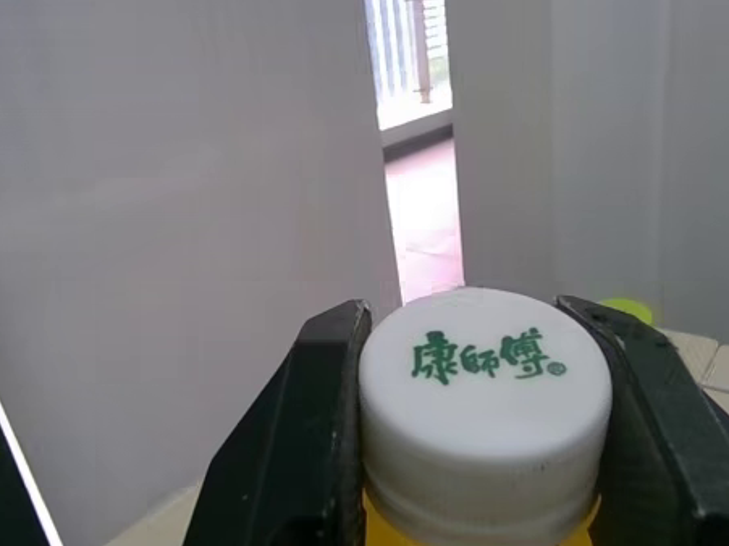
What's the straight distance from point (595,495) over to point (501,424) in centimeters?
1.8 centimeters
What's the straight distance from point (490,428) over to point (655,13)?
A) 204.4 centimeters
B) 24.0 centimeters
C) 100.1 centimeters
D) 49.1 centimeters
C
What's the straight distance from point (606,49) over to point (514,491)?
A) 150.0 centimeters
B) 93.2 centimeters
B
